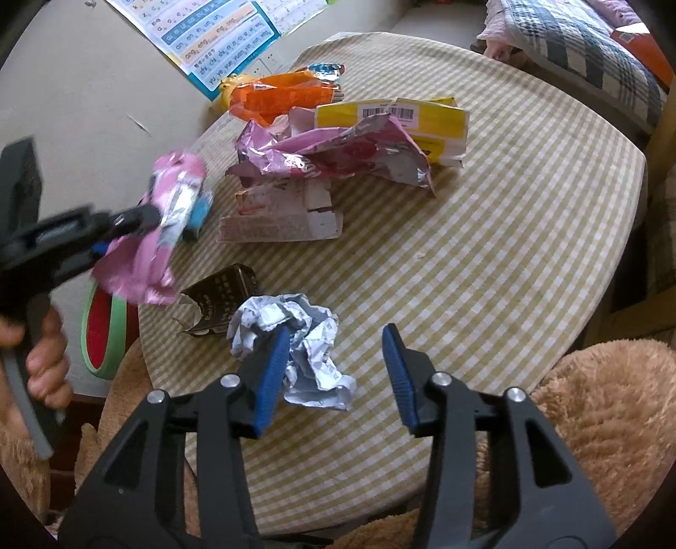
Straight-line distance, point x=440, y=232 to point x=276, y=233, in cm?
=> Roughly 11.5 centimeters.
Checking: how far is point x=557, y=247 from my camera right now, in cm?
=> About 12.0 centimeters.
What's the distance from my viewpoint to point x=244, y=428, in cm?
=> It's about 6.2 centimeters away.
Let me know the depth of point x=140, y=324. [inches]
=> Roughly 10.0 inches from the viewpoint.
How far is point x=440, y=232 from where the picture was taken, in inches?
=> Roughly 6.3 inches from the viewpoint.
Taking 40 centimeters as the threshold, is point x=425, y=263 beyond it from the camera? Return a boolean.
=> False
